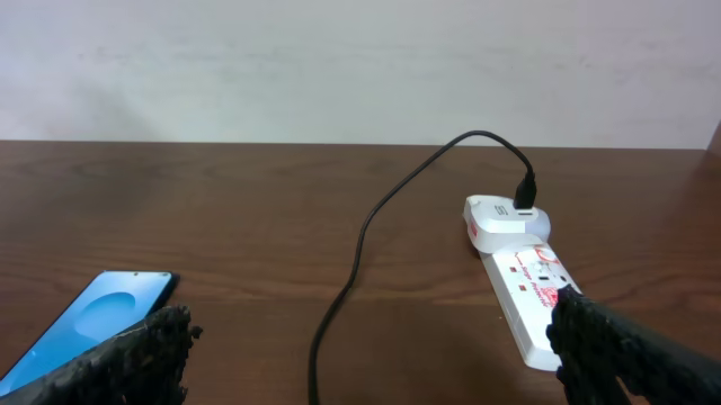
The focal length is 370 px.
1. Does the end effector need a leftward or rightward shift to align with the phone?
Left.
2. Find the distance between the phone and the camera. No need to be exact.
31 cm.
